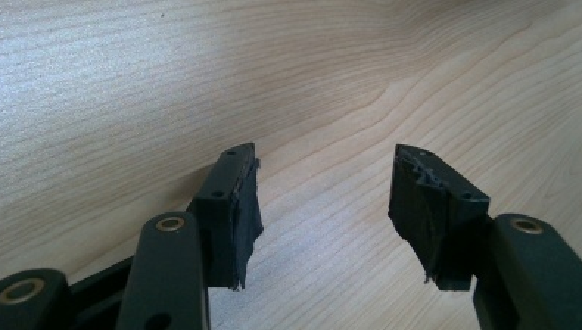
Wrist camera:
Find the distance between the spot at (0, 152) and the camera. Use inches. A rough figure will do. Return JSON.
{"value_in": 3}

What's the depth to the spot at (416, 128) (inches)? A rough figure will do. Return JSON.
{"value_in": 7}

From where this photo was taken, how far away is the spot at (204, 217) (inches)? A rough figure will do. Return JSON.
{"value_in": 3}

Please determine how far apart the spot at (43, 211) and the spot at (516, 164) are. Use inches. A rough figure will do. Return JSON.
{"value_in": 10}

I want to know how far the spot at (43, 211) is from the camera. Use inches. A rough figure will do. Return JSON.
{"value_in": 4}

